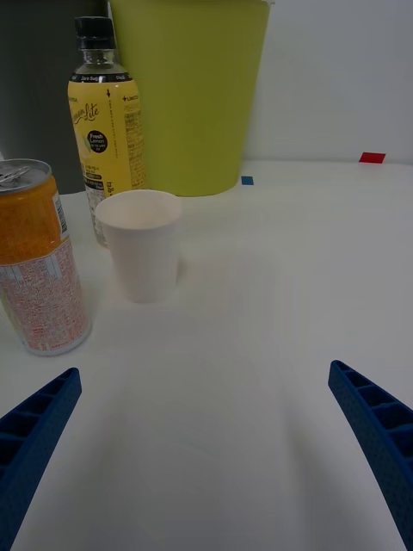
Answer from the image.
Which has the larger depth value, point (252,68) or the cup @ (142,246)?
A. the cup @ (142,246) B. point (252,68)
B. point (252,68)
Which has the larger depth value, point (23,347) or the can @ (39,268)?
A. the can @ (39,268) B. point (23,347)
B. point (23,347)
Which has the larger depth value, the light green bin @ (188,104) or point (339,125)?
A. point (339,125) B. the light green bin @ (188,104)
A. point (339,125)
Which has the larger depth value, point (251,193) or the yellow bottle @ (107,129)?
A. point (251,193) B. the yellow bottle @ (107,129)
A. point (251,193)
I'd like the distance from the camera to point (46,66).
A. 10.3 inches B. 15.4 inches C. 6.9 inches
B. 15.4 inches
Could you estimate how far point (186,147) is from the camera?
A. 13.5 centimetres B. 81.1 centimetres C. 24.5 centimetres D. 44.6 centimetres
D. 44.6 centimetres
